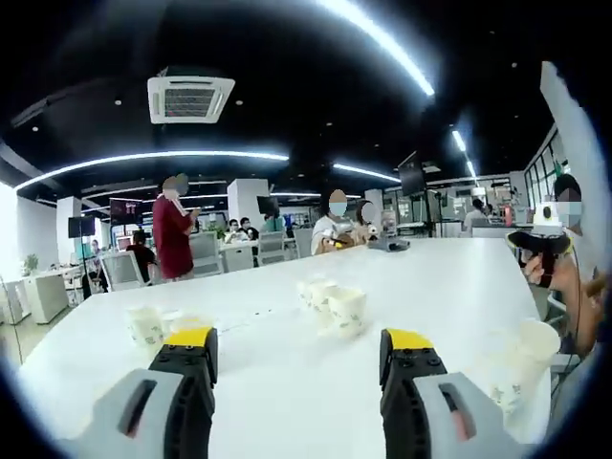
Question: distance from camera to the white table at x=287, y=382? (Unit: metres)
Answer: 0.22 m

Question: How far is the ceiling air-conditioning vent at x=189, y=98 from me, looking through this camera? (Unit: metres)
Answer: 1.56 m

Question: Please identify which of the spot at x=230, y=81 and the spot at x=320, y=317 is nearest the camera.
Answer: The spot at x=320, y=317

Question: does the spot at x=338, y=78 sit closer to the lens than the spot at x=402, y=379 does
Answer: No

Question: Give the depth of the spot at x=159, y=285 relative to the camera. (Unit: metres)
Answer: 0.74 m

Question: Nearer to camera: the spot at x=183, y=135, or the spot at x=219, y=111?
Answer: The spot at x=219, y=111

